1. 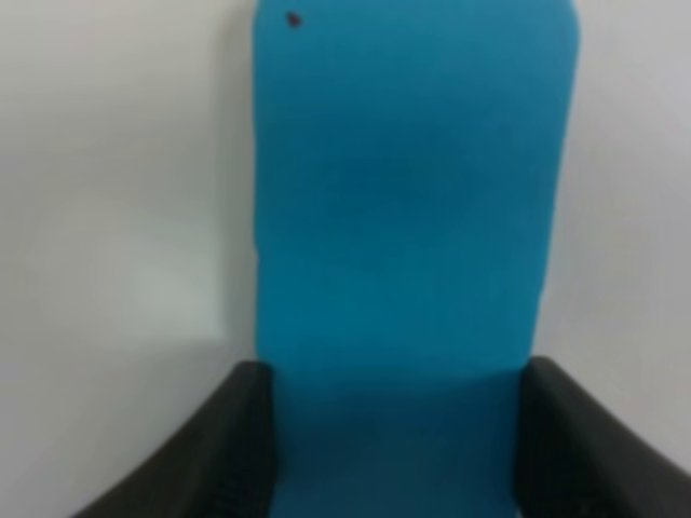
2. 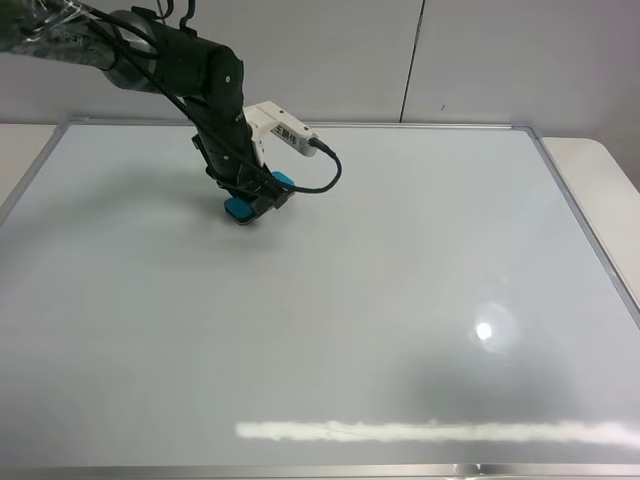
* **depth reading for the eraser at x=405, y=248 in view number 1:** 0.126 m
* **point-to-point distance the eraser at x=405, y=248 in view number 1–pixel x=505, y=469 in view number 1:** 0.048 m
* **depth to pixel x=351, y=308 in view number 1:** 0.127 m
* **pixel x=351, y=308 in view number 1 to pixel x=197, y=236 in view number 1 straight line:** 0.035 m
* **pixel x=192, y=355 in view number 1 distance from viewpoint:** 0.137 m
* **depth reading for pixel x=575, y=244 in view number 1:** 0.138 m
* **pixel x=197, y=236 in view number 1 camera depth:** 0.133 m
